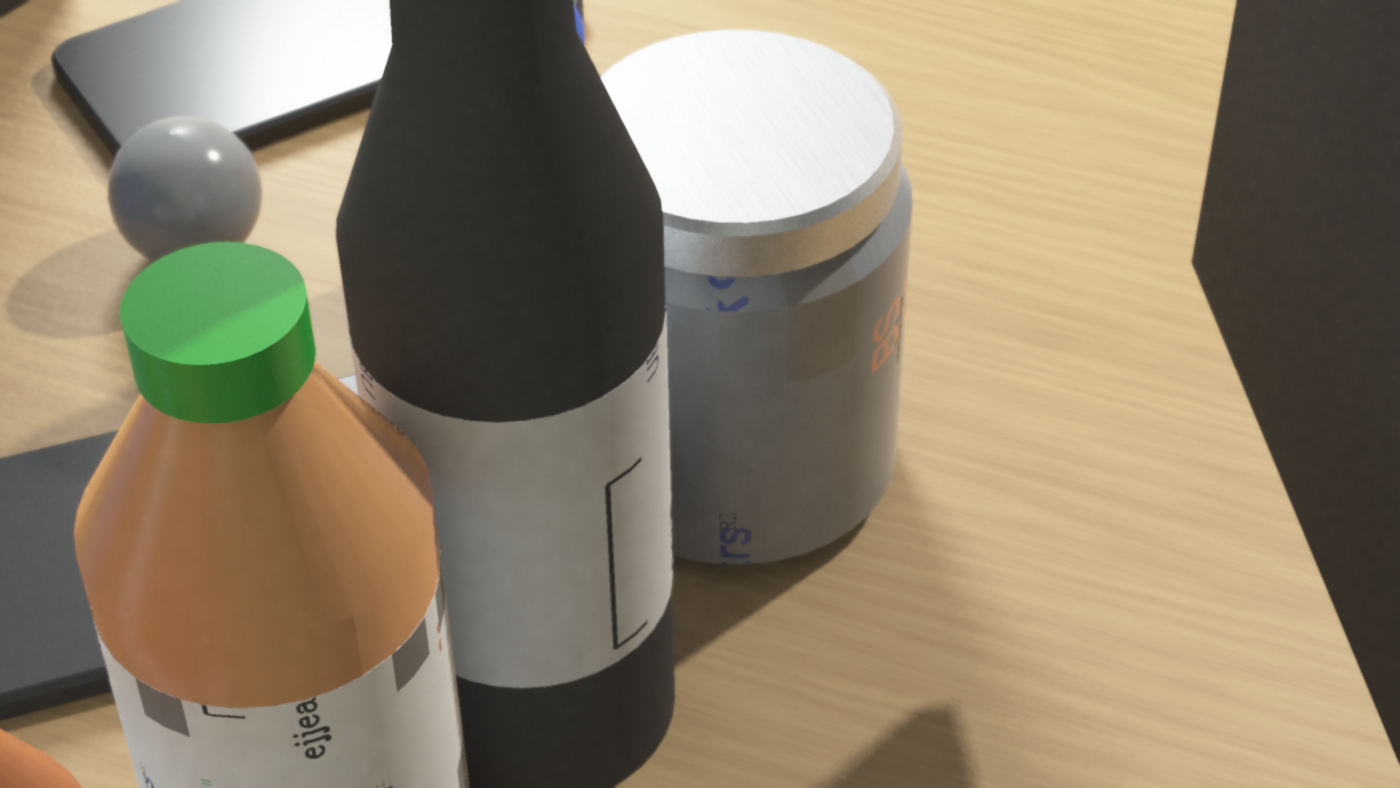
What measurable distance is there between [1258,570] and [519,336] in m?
0.220

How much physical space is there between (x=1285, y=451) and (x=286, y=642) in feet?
0.644

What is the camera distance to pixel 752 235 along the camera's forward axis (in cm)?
49.9

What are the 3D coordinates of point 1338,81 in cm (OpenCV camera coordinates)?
(11.1, -5.5, 42.7)

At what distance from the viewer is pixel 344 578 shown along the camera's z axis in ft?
1.349

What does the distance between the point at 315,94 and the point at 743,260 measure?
228 mm

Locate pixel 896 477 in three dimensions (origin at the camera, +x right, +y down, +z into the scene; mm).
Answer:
(48, 20, 592)

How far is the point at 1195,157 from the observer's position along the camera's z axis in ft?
2.231

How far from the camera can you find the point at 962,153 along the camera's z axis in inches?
26.86

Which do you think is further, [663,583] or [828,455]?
[828,455]

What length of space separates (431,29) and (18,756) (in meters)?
0.134

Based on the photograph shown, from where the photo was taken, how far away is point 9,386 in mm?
617

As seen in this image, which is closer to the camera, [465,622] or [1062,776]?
[465,622]

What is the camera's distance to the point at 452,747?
1.530 ft

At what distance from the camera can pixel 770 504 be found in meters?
0.551

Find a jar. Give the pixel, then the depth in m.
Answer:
(774, 285), 0.510 m

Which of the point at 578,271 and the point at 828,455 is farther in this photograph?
the point at 828,455

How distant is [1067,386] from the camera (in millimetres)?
614
